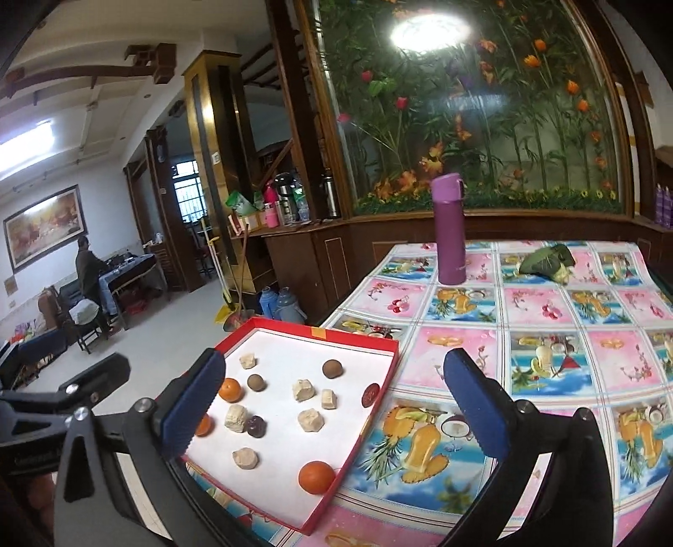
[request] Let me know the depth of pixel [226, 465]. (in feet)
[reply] 0.7 ft
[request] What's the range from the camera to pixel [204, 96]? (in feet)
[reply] 5.3 ft
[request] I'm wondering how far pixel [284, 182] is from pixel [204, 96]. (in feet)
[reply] 3.8 ft
